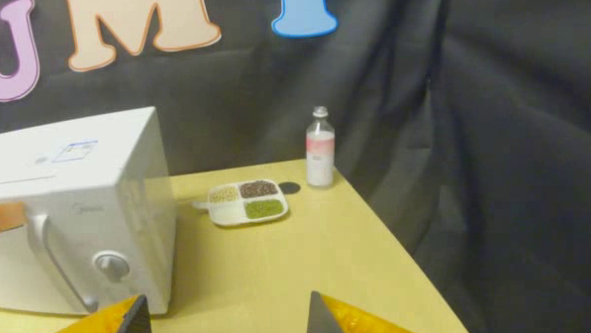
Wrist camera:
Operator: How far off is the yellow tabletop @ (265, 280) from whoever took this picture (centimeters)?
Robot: 44.9
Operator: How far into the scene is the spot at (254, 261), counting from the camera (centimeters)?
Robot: 48.9
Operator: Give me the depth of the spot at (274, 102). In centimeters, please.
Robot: 75.7
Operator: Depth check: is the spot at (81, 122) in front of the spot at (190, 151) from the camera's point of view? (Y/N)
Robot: Y
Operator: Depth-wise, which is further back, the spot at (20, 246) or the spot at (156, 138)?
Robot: spot at (156, 138)
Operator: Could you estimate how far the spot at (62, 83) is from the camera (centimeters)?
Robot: 59.1
